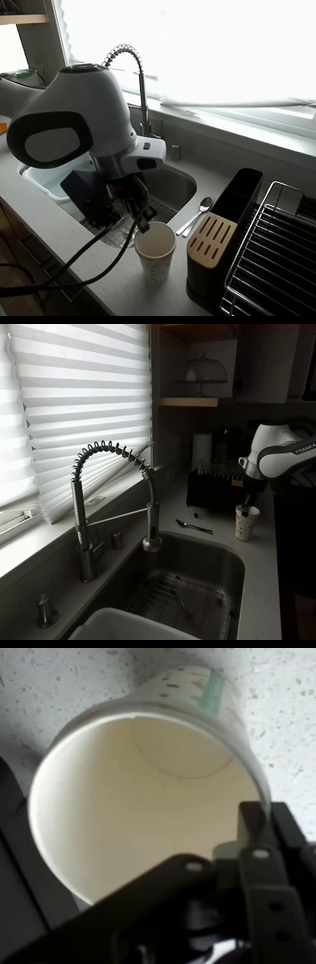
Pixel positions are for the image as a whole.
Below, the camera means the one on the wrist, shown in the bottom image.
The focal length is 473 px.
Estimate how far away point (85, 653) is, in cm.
26.7
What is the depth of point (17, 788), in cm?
24.3
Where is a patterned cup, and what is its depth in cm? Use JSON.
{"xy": [140, 818], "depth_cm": 22.7}
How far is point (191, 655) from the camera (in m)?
0.261
